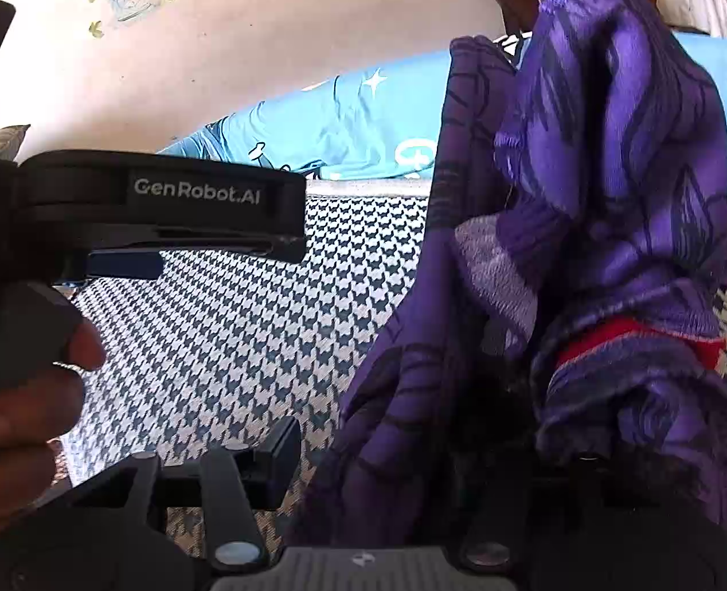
Give me the range from the camera to the surface at (164, 179). I need it in m. Format: JSON
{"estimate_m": 0.09}

How far is the surface at (210, 111) from me, looking through this camera? I need it in m. Format: JSON
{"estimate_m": 1.28}

What's farther from the viewpoint: the surface at (135, 19) or the surface at (382, 31)? Format: JSON
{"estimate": "surface at (382, 31)"}

Tell me the distance between the camera and the surface at (505, 29). I need it in m. Format: JSON
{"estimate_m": 1.62}

Need depth of the surface at (187, 110) from the camera. I need it in m. Format: JSON
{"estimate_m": 1.25}

How far into the scene is the surface at (336, 7), counting from the camera? I need it in m. Format: JSON
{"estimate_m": 1.32}

